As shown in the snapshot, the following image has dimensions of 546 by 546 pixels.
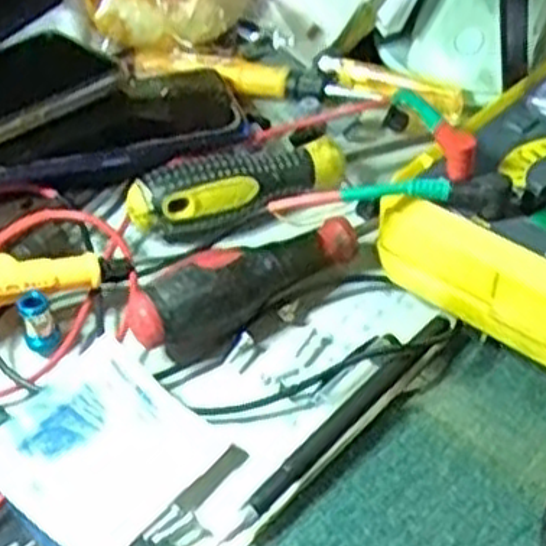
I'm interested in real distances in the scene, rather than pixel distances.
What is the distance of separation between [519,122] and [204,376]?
0.556 ft

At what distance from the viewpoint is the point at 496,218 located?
1.212 ft

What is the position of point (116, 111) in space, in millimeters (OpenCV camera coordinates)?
(-83, -85, 518)

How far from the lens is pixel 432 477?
1.195 ft

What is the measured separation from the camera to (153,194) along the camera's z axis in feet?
1.423

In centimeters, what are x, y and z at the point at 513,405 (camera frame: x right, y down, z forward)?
(9.5, 5.2, 38.6)

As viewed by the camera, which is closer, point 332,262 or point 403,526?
point 403,526

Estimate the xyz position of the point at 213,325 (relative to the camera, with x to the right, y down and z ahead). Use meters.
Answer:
(-0.024, 0.021, 0.392)

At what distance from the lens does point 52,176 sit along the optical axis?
45.7 centimetres

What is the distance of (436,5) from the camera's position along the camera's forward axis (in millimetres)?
518

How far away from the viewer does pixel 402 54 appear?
1.736ft

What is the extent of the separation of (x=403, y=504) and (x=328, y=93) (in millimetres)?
242

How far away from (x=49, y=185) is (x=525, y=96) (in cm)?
21.8

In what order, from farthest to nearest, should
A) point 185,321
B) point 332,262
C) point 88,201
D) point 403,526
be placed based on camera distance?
point 88,201 → point 332,262 → point 185,321 → point 403,526

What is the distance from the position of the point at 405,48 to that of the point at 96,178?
0.601ft

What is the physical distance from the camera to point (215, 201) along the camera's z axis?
43.9cm

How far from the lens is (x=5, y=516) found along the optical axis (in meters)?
0.351

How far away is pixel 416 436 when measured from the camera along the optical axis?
378 millimetres

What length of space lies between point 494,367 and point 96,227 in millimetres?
192

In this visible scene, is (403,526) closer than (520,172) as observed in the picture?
Yes

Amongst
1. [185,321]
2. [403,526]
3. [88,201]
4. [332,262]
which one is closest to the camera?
[403,526]

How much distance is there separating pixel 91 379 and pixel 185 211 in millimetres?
99

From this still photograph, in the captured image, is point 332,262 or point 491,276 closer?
point 491,276
